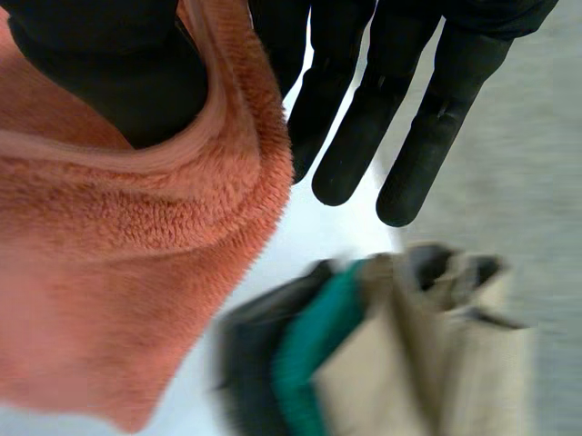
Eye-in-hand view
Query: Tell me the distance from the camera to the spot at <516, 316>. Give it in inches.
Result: Approx. 22.7 inches
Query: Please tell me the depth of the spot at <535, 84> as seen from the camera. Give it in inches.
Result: Approx. 19.6 inches
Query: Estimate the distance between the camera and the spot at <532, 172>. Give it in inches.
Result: Approx. 20.6 inches
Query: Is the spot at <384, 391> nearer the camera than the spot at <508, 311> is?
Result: Yes
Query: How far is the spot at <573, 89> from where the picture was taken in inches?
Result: Approx. 18.7 inches
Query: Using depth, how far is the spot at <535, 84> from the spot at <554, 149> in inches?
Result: Approx. 3.7 inches
